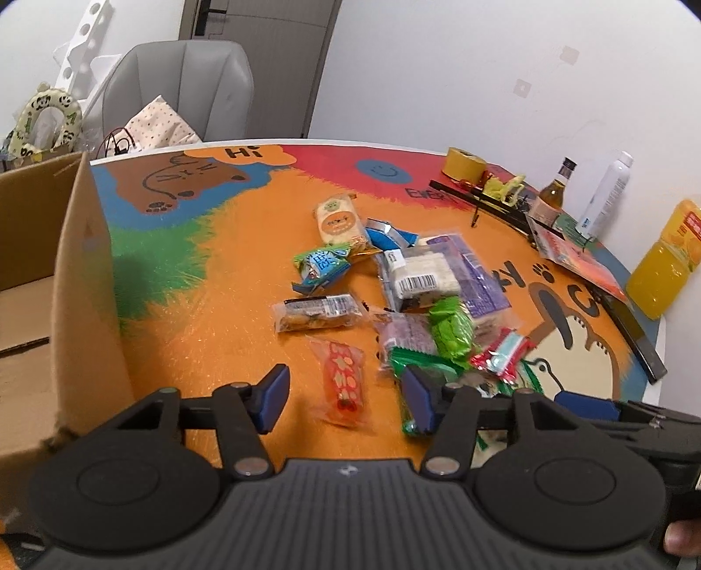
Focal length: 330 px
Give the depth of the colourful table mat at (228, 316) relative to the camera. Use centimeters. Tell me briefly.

I'd say 23 cm.

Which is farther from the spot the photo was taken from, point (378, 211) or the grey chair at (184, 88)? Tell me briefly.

The grey chair at (184, 88) lies farther out.

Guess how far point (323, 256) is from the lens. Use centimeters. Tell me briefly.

Estimated at 25 cm.

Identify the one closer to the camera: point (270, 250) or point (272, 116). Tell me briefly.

Point (270, 250) is the nearer one.

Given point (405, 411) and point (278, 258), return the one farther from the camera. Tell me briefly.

Point (278, 258).

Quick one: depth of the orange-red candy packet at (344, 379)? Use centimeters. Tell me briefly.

The camera is 18 cm from the orange-red candy packet at (344, 379).

